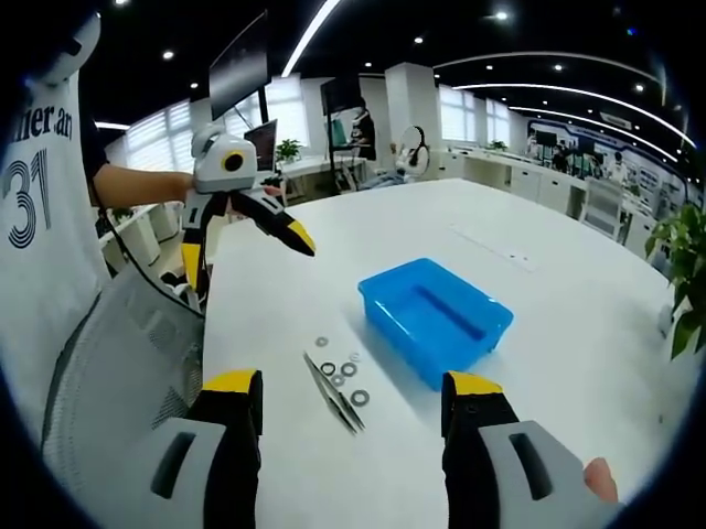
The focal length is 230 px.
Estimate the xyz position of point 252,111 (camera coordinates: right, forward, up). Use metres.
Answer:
(-1.910, 3.266, 2.916)

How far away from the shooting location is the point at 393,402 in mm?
208

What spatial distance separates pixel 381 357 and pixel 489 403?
17.3 cm

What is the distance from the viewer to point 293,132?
3.77 m

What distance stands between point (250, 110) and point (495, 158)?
13.625ft

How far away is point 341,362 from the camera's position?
259 millimetres

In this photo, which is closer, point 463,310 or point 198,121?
point 463,310

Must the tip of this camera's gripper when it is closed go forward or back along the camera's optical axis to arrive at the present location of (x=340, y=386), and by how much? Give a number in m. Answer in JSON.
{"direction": "forward", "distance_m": 0.106}

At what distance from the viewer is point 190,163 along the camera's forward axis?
3.23m

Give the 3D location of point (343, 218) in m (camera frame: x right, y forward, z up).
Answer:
(-0.035, 0.677, 0.151)

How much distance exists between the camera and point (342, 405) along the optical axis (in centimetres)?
21.1

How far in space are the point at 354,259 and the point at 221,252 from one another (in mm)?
379

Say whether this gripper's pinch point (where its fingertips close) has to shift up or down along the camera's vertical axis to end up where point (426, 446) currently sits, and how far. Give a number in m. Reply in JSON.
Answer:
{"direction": "down", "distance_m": 0.101}

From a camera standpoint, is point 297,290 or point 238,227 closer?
point 297,290

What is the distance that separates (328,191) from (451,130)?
392.4 centimetres

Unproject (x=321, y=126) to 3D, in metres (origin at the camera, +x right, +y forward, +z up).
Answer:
(-0.661, 3.882, 2.789)

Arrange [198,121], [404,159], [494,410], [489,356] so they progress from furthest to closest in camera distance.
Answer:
[198,121], [404,159], [489,356], [494,410]

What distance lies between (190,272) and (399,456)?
0.26 metres

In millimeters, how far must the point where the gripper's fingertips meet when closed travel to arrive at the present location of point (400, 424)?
114

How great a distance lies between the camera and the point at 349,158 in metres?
2.34

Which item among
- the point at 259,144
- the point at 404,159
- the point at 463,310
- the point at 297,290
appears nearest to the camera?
the point at 463,310

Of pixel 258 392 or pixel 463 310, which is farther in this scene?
pixel 463 310

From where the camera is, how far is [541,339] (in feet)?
0.78

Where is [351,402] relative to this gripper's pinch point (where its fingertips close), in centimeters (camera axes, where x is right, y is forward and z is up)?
(-0.8, 8.7, -7.5)

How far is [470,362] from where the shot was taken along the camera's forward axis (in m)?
0.19

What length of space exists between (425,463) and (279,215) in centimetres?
31.1

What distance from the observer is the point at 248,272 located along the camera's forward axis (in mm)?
453
